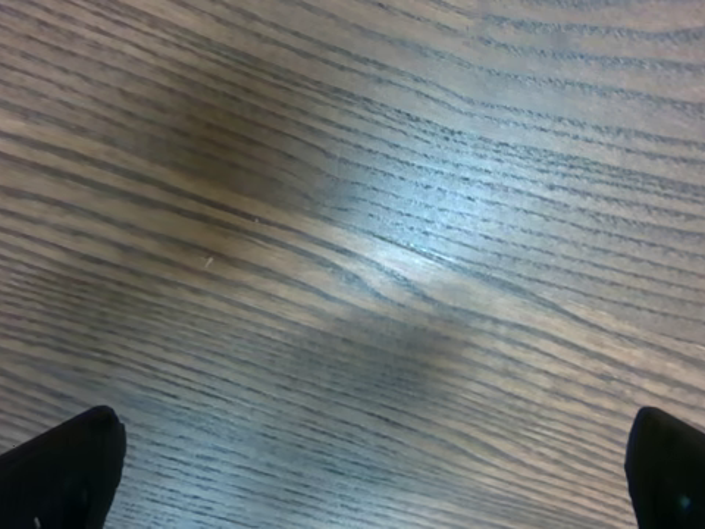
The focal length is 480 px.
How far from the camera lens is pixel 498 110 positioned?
0.153 m

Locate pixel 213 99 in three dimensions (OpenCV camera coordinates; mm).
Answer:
(-42, -50, 147)

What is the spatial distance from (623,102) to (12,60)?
0.191m

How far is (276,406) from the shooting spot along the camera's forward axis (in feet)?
0.522

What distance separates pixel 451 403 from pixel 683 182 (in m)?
0.111

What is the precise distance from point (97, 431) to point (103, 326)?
75 mm

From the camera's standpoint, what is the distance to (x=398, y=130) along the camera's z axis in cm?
15.2

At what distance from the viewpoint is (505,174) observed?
0.156 metres

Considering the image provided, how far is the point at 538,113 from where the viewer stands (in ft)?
0.505

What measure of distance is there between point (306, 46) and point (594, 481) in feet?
0.593

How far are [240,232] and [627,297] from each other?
5.29 inches

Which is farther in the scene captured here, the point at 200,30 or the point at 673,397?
the point at 673,397

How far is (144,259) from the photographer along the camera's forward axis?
0.151m

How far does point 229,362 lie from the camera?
0.513 feet

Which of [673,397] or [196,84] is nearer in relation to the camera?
[196,84]

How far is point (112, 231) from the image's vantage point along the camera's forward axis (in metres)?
0.149

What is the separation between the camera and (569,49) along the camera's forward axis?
15.2 cm

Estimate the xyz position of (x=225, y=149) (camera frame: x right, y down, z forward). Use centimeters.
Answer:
(-3.9, -3.6, 14.9)

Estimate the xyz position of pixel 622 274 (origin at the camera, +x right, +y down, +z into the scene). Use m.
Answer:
(0.094, 0.003, 0.162)

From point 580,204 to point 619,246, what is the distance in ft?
0.067
